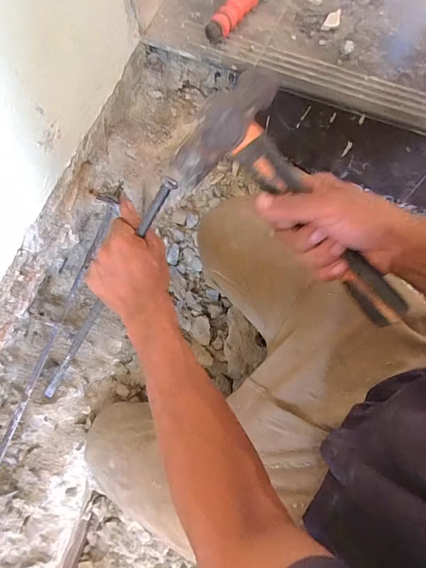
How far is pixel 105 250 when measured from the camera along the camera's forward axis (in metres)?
0.39

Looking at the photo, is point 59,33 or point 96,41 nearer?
point 59,33

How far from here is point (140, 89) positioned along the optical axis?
61.2 centimetres

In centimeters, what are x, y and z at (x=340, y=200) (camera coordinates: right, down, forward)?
(10.7, -7.0, 31.1)

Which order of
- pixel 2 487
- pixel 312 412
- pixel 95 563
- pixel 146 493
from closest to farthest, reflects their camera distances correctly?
1. pixel 312 412
2. pixel 146 493
3. pixel 2 487
4. pixel 95 563

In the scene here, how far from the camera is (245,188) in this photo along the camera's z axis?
70.8 cm

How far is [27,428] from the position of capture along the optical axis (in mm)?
565

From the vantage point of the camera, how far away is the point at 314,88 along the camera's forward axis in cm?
53.7

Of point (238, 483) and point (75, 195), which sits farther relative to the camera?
point (75, 195)

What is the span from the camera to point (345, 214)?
0.30 meters

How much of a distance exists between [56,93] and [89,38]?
9.1cm

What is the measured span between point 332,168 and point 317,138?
6.7cm

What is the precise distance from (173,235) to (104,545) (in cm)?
64.0

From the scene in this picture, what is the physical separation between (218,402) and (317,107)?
1.486 ft

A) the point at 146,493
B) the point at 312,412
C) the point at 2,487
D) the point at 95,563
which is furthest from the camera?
the point at 95,563

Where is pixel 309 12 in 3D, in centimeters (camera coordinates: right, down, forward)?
(15.2, -42.6, 58.4)

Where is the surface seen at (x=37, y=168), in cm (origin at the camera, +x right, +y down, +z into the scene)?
(-21.4, -14.1, 45.5)

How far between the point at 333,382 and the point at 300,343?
0.06m

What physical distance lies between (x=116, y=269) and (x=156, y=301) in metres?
0.06

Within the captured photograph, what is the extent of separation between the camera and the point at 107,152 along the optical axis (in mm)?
600

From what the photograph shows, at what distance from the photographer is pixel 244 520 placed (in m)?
0.26

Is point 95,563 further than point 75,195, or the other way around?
point 95,563

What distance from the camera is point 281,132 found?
2.002 ft
